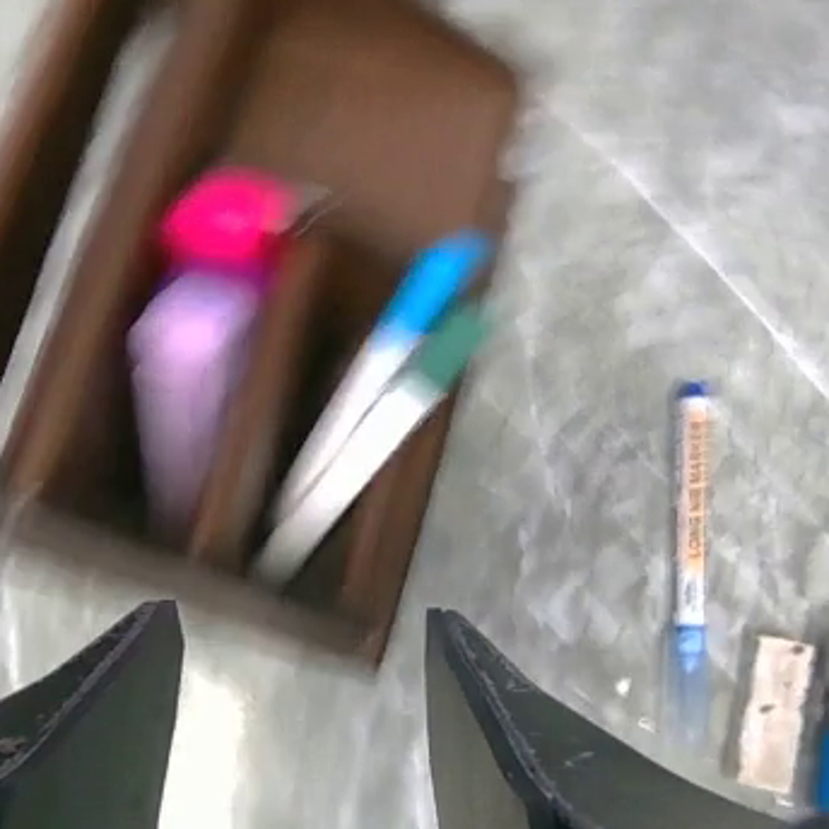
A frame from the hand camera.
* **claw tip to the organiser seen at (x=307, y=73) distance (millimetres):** 205
